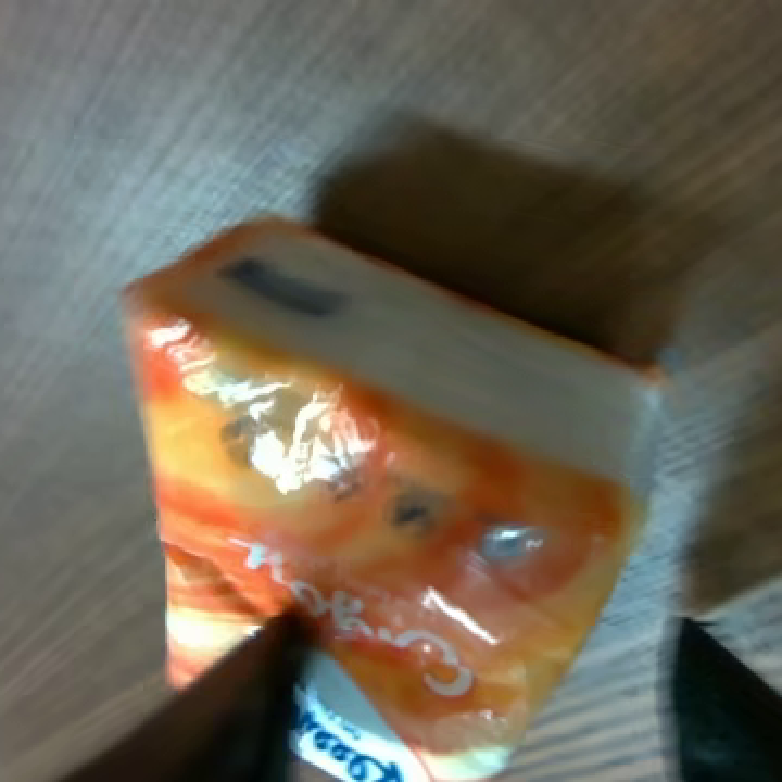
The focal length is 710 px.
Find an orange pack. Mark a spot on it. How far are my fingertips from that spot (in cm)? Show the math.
Where the fingertips would meet: pixel (482, 648), depth ≈ 9.5 cm
Orange pack: pixel (385, 500), depth ≈ 6.7 cm
Ahead = object depth - fingertip depth = 6.7 - 9.5 = -2.8 cm
Right of the fingertips ≈ -0.9 cm
Down from the fingertips ≈ -2.4 cm
Straight-line distance = sqrt(ahead^2 + right^2 + down^2) = sqrt((-2.8)^2 + (-0.9)^2 + (-2.4)^2) = 3.8 cm
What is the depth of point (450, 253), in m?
0.08
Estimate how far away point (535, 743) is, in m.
0.13
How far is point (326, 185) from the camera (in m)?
0.08
